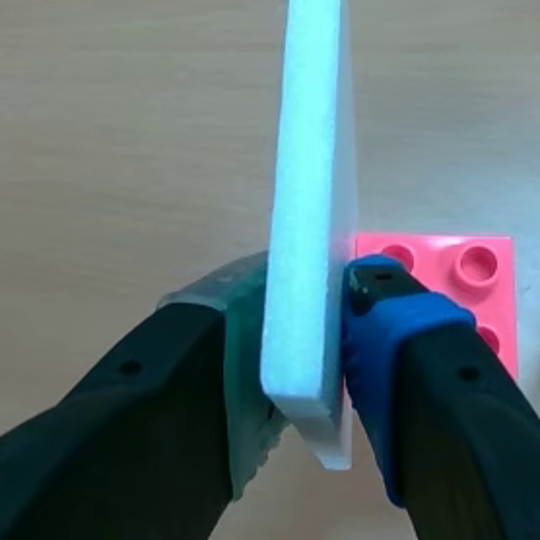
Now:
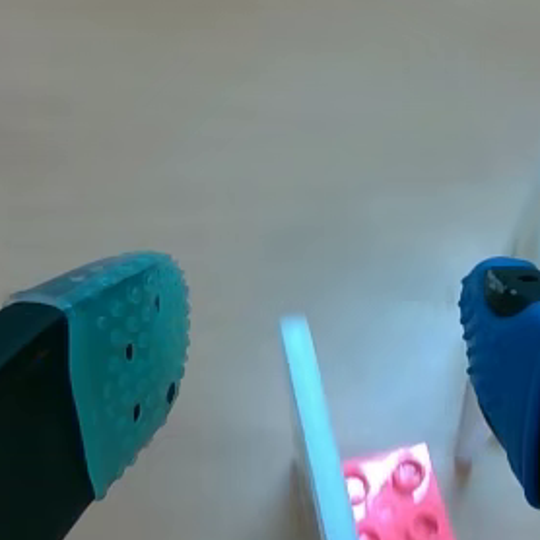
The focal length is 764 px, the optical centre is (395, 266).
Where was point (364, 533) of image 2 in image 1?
hidden
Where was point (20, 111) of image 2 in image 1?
out of view
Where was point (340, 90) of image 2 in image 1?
out of view
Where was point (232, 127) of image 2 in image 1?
out of view
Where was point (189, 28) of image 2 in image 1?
out of view
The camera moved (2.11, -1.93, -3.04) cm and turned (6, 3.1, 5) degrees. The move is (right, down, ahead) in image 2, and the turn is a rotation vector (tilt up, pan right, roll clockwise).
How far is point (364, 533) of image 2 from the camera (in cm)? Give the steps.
In image 1: hidden, so can't triangulate
Depth by eye ~ 22.0 cm
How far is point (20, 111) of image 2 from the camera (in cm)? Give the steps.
In image 1: out of view, so can't triangulate
Depth by eye ~ 30.8 cm
